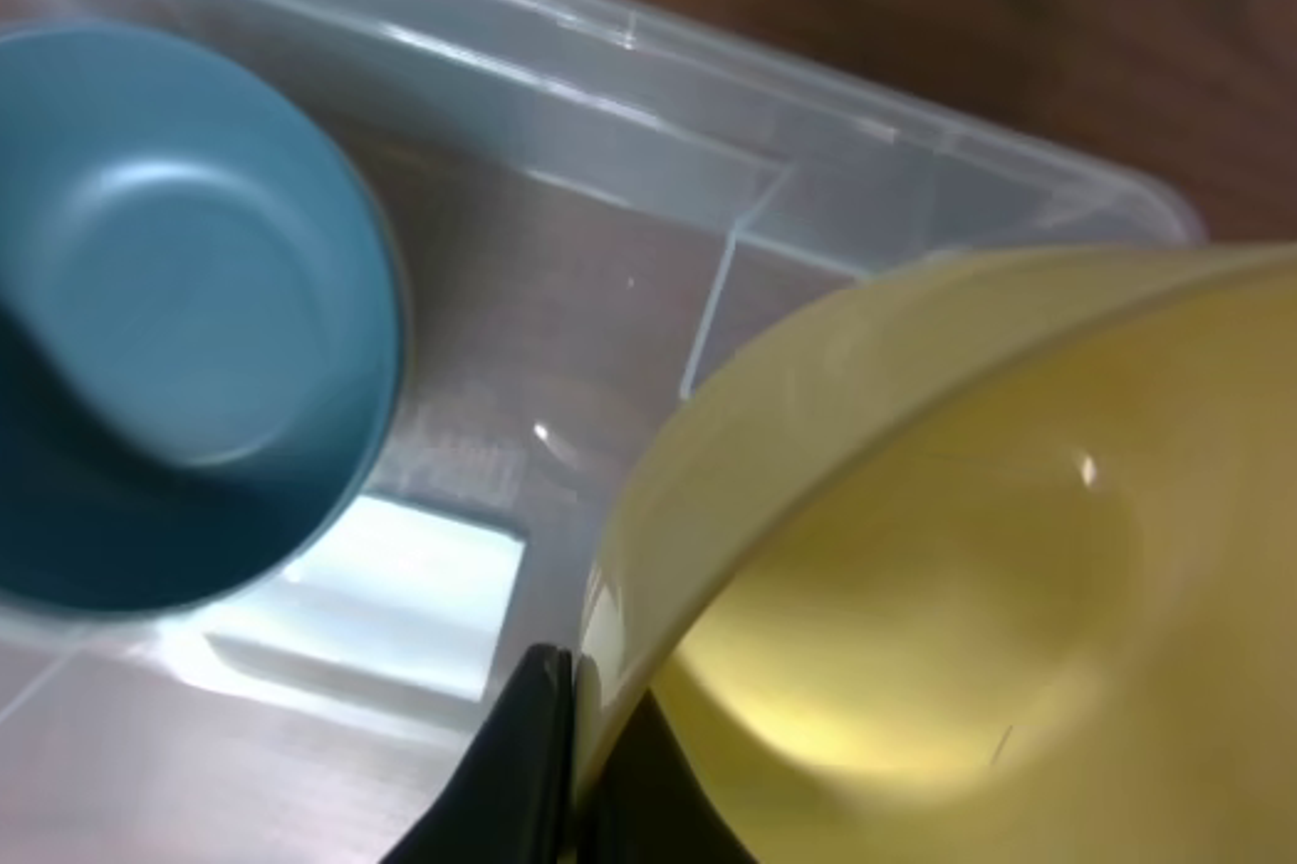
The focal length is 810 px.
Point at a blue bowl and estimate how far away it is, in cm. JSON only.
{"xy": [100, 303], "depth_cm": 28.5}
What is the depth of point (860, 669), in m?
0.14
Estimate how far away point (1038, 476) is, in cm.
13.1
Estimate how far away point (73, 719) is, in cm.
32.9
